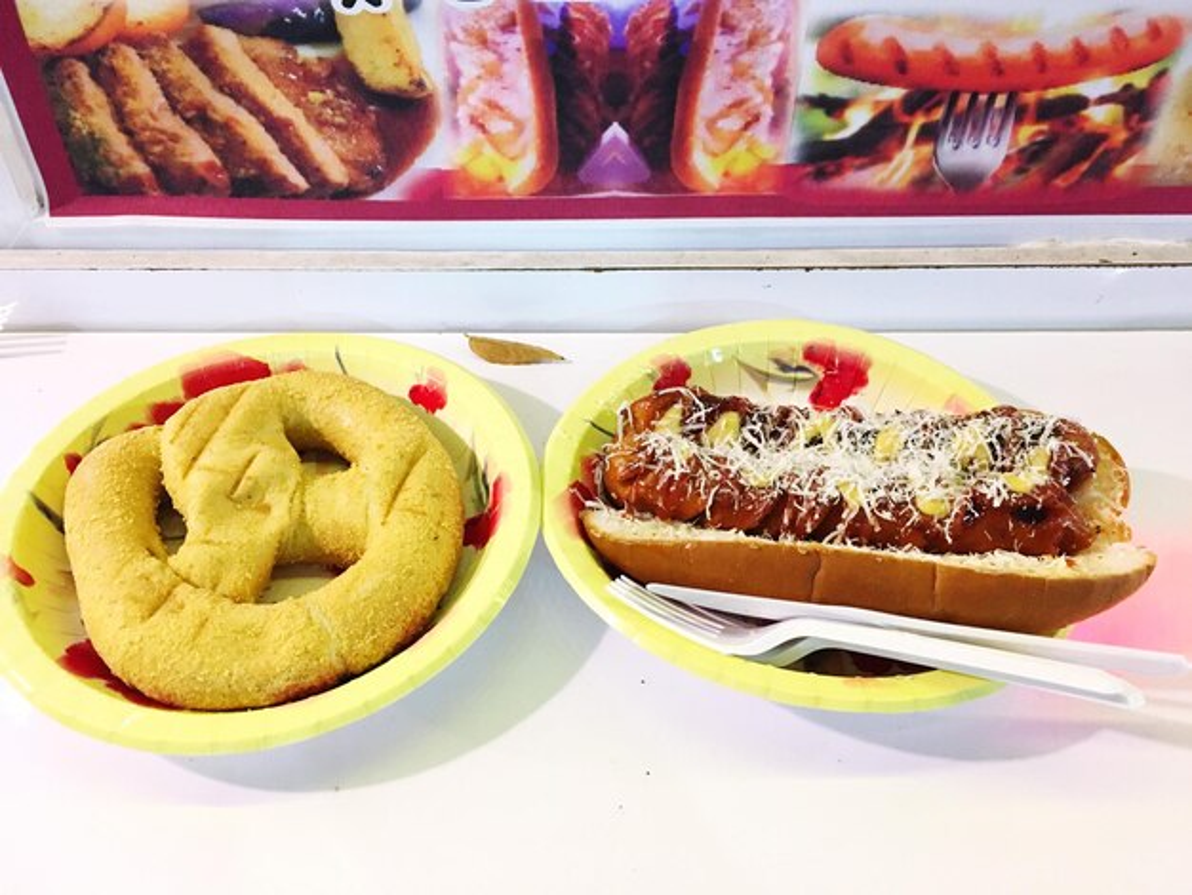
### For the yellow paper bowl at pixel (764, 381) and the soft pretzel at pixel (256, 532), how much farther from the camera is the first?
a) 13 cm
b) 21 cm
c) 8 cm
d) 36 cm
c) 8 cm

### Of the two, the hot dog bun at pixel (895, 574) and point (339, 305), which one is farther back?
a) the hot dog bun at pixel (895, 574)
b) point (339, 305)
b) point (339, 305)

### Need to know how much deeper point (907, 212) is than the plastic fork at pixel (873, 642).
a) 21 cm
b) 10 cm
b) 10 cm

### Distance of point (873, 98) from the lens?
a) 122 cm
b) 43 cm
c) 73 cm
b) 43 cm

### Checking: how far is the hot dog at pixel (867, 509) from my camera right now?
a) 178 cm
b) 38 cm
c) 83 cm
b) 38 cm

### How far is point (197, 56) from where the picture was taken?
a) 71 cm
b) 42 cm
b) 42 cm

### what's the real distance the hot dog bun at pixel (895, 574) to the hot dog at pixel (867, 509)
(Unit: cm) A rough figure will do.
2 cm

